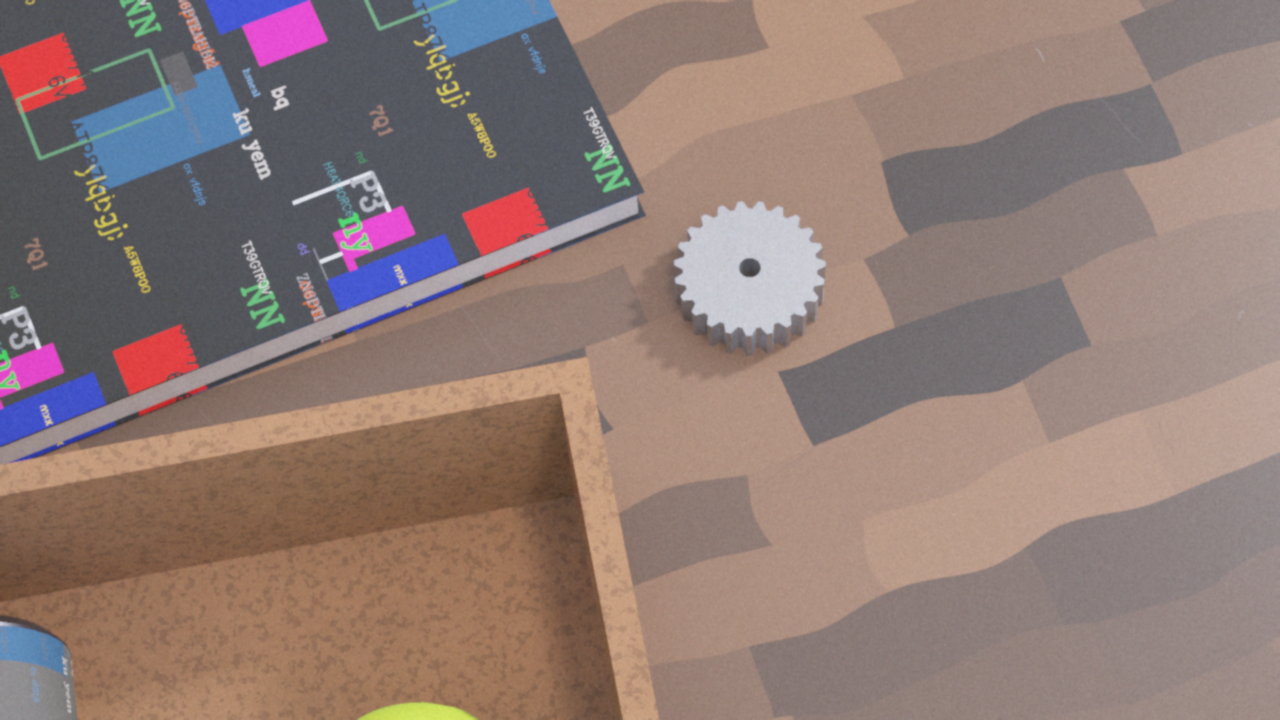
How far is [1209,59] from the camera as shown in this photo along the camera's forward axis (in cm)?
91.6

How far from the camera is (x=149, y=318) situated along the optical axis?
2.859 ft

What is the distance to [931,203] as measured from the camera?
35.31 inches

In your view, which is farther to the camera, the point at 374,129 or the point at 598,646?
the point at 374,129

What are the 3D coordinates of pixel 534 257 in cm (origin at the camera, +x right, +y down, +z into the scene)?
(-3.3, -3.2, 89.3)

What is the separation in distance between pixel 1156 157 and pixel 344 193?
25.3cm

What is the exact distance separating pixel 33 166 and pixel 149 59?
1.99 inches

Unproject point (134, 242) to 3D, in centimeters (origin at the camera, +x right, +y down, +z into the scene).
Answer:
(-15.4, -3.6, 88.3)

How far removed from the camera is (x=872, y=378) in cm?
87.2

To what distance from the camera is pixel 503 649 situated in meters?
0.835

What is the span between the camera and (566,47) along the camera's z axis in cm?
90.8

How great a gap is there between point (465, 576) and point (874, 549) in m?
0.120

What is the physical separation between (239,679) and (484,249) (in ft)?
0.491

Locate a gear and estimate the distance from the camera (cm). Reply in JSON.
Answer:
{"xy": [749, 278], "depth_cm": 87.2}

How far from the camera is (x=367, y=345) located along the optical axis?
883 mm

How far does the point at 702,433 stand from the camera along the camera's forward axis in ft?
2.841

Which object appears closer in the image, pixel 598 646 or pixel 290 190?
pixel 598 646

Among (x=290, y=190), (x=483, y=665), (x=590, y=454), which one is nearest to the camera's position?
(x=590, y=454)
